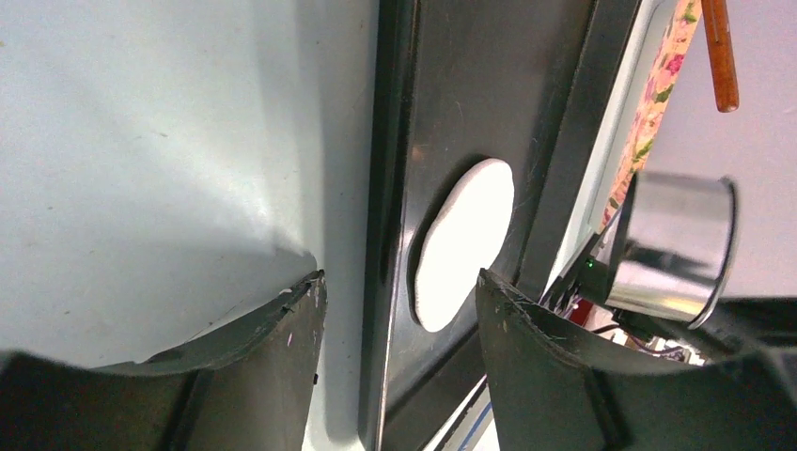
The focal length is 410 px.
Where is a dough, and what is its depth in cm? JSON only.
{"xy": [463, 241], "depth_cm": 23.0}
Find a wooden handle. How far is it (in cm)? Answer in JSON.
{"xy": [721, 61], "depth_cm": 34.6}
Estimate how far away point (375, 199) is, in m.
0.152
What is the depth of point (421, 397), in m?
0.277
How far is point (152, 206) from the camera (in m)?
0.093
